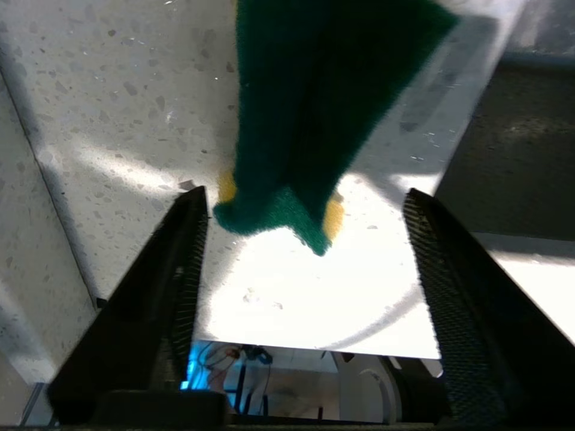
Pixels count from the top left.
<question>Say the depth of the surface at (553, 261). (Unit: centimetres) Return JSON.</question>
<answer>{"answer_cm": 18.4}</answer>
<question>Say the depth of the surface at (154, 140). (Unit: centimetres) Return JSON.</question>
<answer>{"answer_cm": 14.2}</answer>
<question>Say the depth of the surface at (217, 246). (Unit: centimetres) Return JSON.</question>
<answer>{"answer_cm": 17.9}</answer>
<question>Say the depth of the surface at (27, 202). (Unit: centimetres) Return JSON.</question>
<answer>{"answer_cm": 14.4}</answer>
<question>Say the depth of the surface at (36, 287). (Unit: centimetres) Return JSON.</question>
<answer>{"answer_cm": 15.6}</answer>
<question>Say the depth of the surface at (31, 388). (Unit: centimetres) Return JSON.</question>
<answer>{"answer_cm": 18.6}</answer>
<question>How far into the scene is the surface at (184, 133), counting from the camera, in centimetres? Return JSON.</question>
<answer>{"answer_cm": 13.9}</answer>
